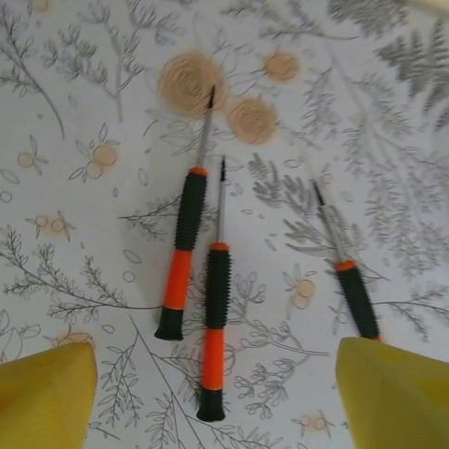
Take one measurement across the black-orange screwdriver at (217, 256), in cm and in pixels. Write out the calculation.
Real size ≈ 14.2 cm
Edge pixels: (210, 421), (222, 160)
Size in pixels = √((222 - 210)² + (421 - 160)²) = 261 px
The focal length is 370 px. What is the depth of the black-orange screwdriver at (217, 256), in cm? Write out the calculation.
Depth = focal length · real size / size in pixels = 370 · 14.2 / 261 = 20.1 cm
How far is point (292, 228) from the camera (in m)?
0.22
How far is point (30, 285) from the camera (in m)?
0.20
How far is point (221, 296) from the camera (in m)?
0.20
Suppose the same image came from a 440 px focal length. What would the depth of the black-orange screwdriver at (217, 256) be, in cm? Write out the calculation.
Depth = focal length · real size / size in pixels = 440 · 14.2 / 261 = 23.9 cm
